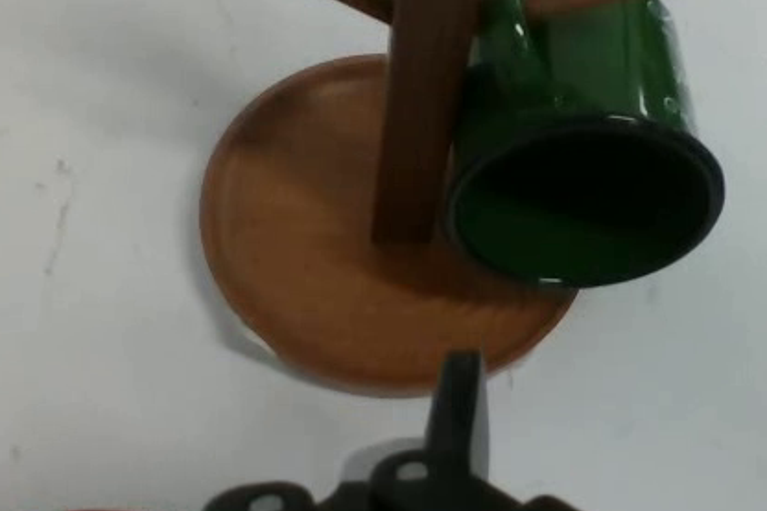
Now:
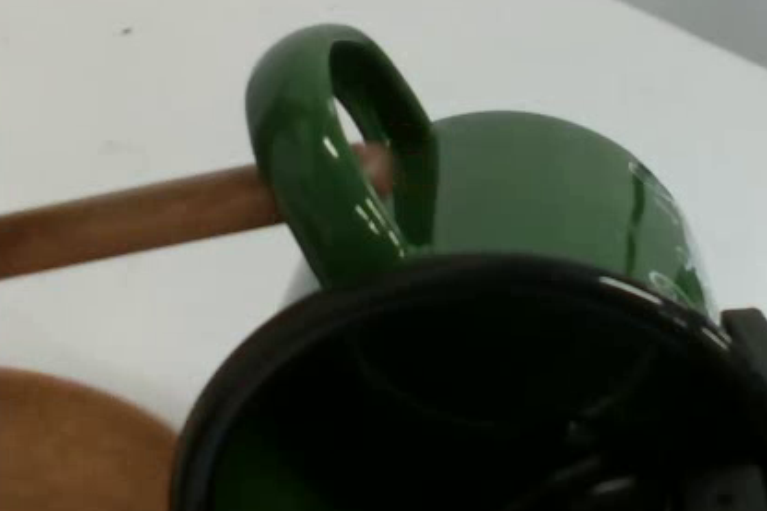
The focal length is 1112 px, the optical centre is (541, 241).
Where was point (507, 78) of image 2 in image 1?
out of view
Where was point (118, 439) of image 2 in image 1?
hidden
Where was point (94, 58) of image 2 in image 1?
out of view
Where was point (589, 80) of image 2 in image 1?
out of view
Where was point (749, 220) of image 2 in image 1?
out of view
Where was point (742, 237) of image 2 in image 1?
out of view
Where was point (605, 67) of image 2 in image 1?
out of view
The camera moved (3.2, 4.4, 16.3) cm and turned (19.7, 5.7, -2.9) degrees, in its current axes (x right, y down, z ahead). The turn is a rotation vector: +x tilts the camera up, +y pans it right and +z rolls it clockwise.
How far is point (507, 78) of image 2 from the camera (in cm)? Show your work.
In image 1: out of view, so can't triangulate
Depth by eye ~ 50.1 cm
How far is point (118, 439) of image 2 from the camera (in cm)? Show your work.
In image 1: hidden, so can't triangulate
Depth by eye ~ 29.3 cm
